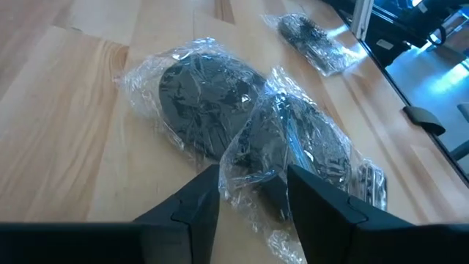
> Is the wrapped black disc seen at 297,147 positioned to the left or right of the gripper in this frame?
right
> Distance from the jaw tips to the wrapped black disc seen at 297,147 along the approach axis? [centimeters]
1.7
